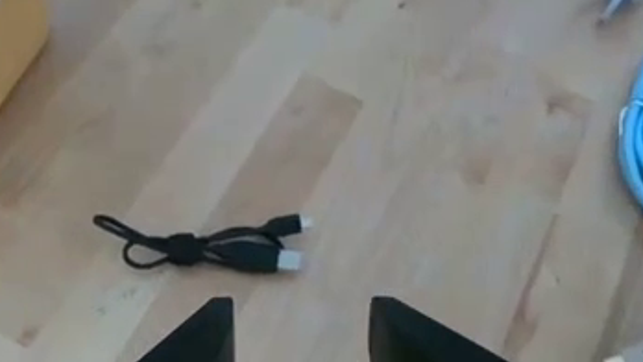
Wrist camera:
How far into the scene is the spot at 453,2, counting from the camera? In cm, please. It's 47.3 cm away.
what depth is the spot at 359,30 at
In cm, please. Maybe 45.1 cm.
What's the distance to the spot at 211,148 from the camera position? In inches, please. Close to 15.3 in.
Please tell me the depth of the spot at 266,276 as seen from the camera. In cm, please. It's about 35.2 cm away.
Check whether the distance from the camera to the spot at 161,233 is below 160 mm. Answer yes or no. no
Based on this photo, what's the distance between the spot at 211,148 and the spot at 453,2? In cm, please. About 22.1 cm, straight-line.
